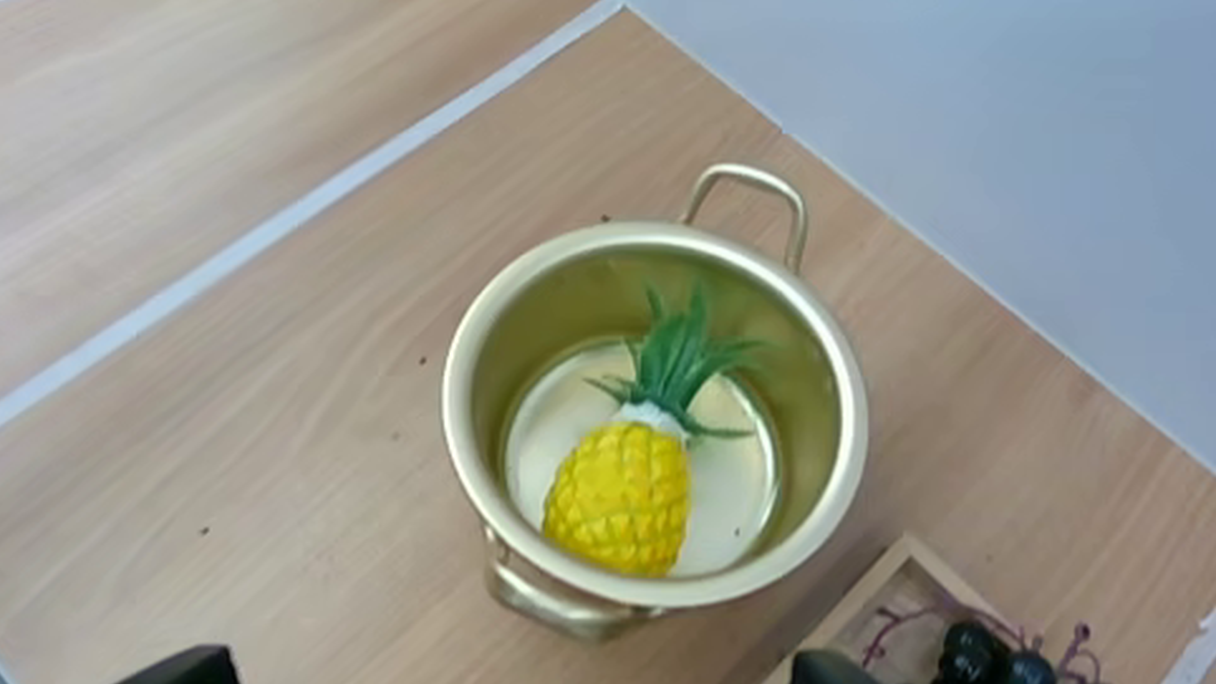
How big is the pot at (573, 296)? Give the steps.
Real size: about 16.4 cm
Edges: (457, 472), (847, 340)
Size in pixels = sqrt((847 - 457)^2 + (472 - 340)^2) = 412 px
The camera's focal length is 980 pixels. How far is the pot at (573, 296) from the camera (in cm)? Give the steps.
Distance = focal length * real size / size in pixels = 980 * 16.4 / 412 = 39.0 cm
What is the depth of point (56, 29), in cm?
52.5
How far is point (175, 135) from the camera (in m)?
0.502
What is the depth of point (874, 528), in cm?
44.3
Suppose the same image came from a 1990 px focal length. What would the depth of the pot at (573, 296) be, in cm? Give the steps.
Distance = focal length * real size / size in pixels = 1990 * 16.4 / 412 = 79.2 cm
